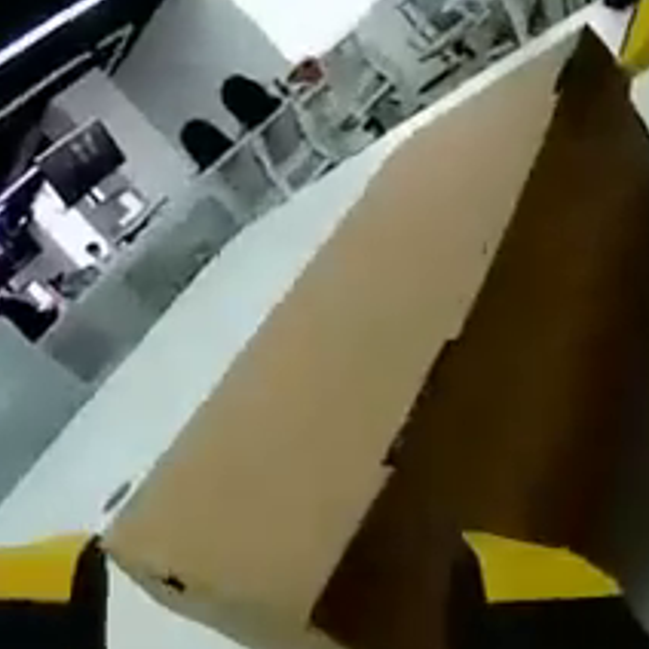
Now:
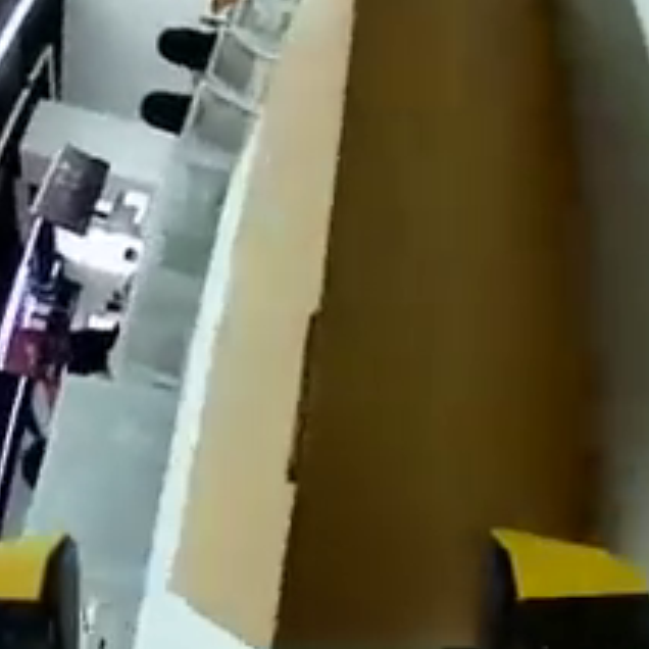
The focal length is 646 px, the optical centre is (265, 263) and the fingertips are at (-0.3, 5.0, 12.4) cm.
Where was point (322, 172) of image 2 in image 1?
[482, 240]
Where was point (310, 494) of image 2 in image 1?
[395, 482]
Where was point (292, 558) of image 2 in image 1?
[360, 537]
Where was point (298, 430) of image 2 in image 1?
[406, 424]
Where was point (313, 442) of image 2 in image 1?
[411, 439]
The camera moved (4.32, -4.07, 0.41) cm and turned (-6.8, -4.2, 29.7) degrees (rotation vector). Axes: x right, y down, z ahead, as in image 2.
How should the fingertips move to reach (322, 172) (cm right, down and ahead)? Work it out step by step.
Match in image 1: (482, 240)
Lens distortion: small
With the camera's turn undone = (482, 240) rotated by (6.8, 4.2, -29.7) degrees = (477, 42)
Disparity in x = 477 - 322 = 155 px
Pixels from centre = 477 - 265 = 212 px
Depth = (focal length · move right - pixels from centre · move ahead) / disparity = (646 · 4.32 - 212 · 0.41) / 155 = (2790.72 - 86.92) / 155 = 2703.8 / 155 = 17.4 cm
Right of the camera = (x - centre x) · depth / focal length = (322 - 265) · 17.4 / 646 = 1.5 cm
Down from the camera = (y - centre y) · depth / focal length = (172 - 263) · 17.4 / 646 = -2.5 cm
From the fingertips = (right, down, depth) - fingertips = (1.5, -2.5, 17.4) - (-0.3, 5.0, 12.4) = (1.8, -7.5, 5.0) cm
Between the fingers? no
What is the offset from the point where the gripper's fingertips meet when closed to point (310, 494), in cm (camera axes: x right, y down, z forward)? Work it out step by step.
Match in image 1: (395, 482)
Lens distortion: large, but it mostly cancels out here
With the camera's turn undone = (395, 482) rotated by (6.8, 4.2, -29.7) degrees = (512, 303)
Disparity in x = 512 - 310 = 202 px
Pixels from centre = 512 - 265 = 247 px
Depth = (focal length · move right - pixels from centre · move ahead) / disparity = (646 · 4.32 - 247 · 0.41) / 202 = (2790.72 - 101.27) / 202 = 2689.45 / 202 = 13.3 cm
Right of the camera ≈ 1.0 cm
Down from the camera ≈ 5.0 cm
From the fingertips = (right, down, depth) - fingertips = (1.0, 5.0, 13.3) - (-0.3, 5.0, 12.4) = (1.3, 0.0, 0.9) cm
Between the fingers? maybe
